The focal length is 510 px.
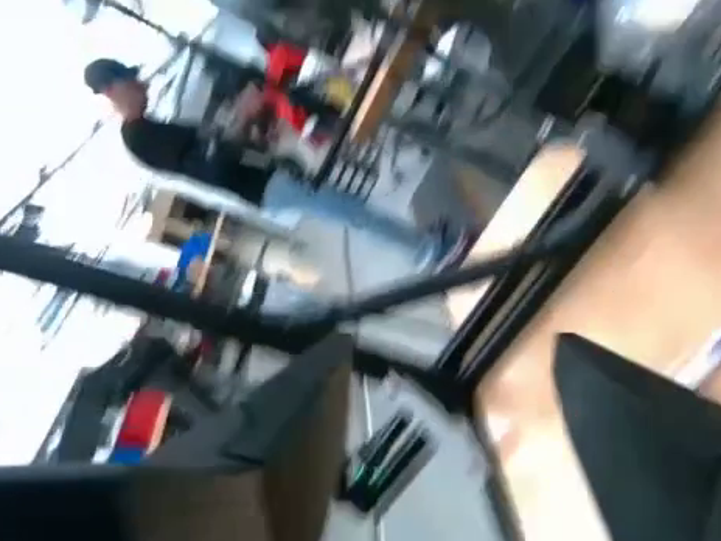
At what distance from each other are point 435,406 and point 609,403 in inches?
19.88

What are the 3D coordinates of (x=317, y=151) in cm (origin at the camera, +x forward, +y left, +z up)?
(195.9, 15.9, 45.6)

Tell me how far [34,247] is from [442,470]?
478mm

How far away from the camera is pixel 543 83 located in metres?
0.382

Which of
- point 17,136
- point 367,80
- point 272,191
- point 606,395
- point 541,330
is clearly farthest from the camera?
point 17,136

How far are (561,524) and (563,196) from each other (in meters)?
0.316

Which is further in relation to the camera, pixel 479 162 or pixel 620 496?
pixel 479 162

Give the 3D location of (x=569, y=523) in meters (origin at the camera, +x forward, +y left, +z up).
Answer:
(0.403, -0.174, -0.211)

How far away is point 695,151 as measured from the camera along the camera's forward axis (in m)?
0.401

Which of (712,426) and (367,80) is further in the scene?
(367,80)

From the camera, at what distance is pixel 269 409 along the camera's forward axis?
2.81 inches

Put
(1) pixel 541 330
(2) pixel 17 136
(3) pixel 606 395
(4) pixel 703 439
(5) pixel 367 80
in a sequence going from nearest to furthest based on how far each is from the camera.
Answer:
(4) pixel 703 439 → (3) pixel 606 395 → (1) pixel 541 330 → (5) pixel 367 80 → (2) pixel 17 136

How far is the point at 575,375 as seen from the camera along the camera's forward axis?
92mm

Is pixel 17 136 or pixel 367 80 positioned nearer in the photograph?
pixel 367 80

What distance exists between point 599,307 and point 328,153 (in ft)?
5.202

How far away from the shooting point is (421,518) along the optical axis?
0.604 meters

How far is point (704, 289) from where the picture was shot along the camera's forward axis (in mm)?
355

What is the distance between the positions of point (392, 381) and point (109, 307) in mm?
295

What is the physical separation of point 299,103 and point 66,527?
190.1cm

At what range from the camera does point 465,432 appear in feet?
1.802

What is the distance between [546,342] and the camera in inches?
19.75

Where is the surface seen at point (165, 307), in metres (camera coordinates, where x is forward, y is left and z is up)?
(0.500, 0.184, -0.035)

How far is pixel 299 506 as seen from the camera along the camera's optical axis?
0.072 metres
